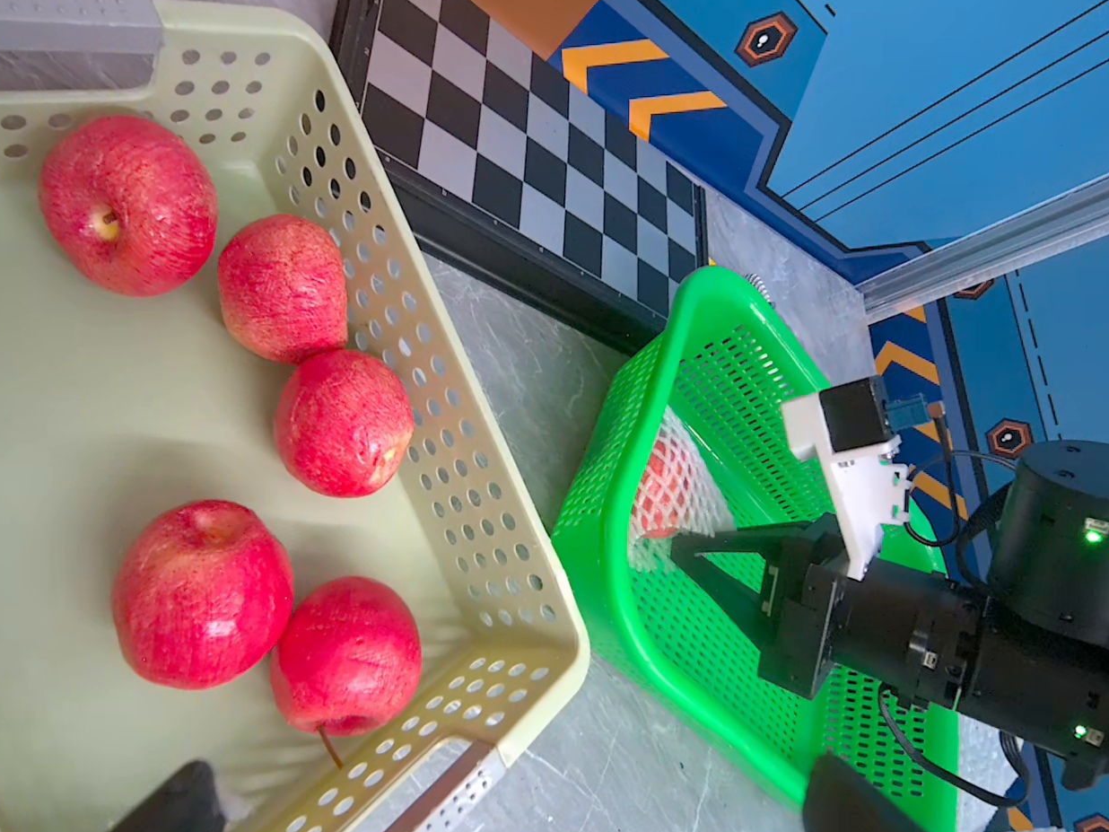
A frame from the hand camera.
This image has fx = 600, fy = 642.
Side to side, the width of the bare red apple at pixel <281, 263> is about 5.0 cm.
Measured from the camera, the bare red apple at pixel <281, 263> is 24.8 cm away.
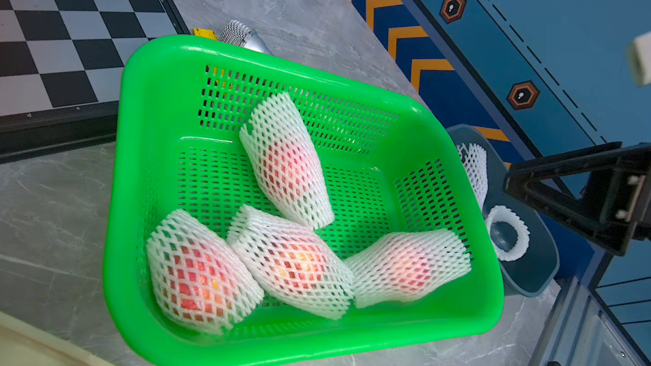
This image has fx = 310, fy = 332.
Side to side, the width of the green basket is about 26.2 cm.
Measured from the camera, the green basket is 29.7 cm away.
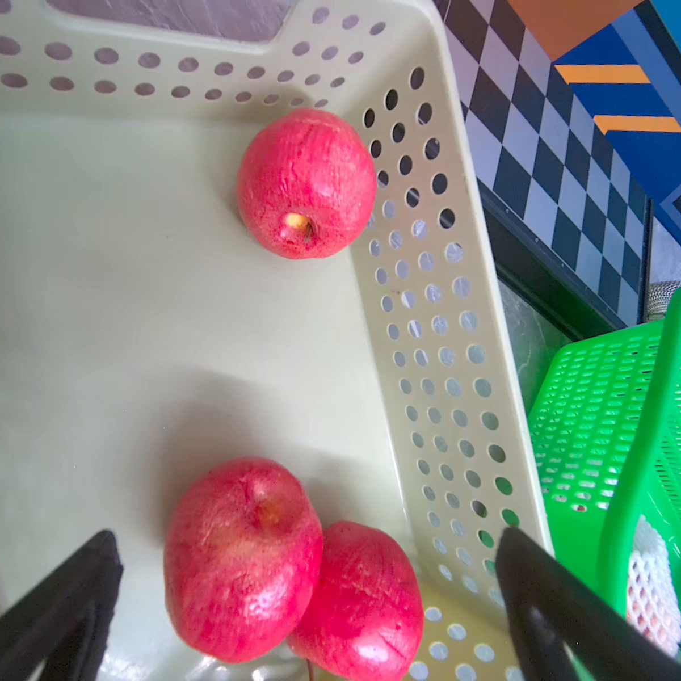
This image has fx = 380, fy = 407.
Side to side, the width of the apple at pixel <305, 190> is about 6.0 cm.
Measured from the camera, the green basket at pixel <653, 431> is 19.6 cm away.
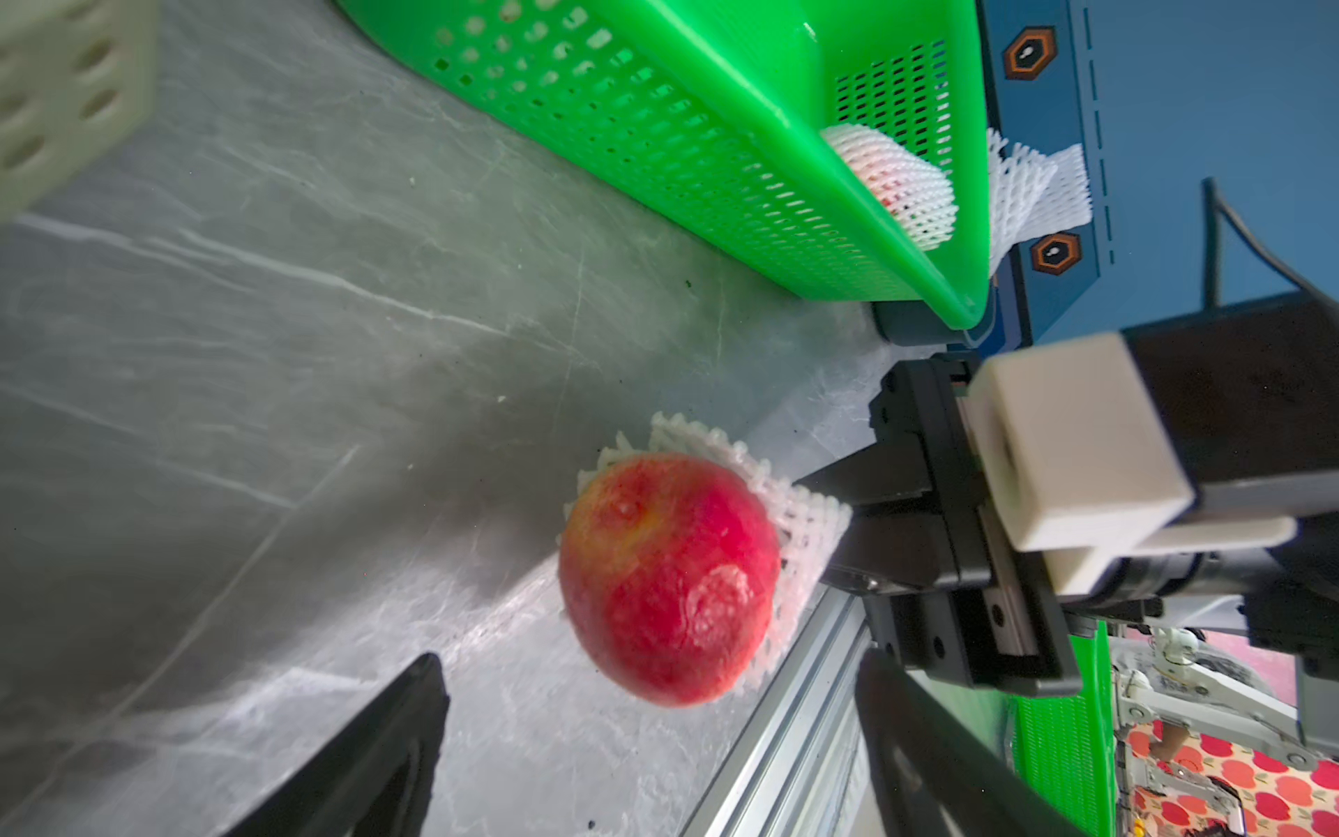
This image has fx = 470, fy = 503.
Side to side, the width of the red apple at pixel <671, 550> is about 5.3 cm.
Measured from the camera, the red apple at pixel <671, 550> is 10.4 cm away.
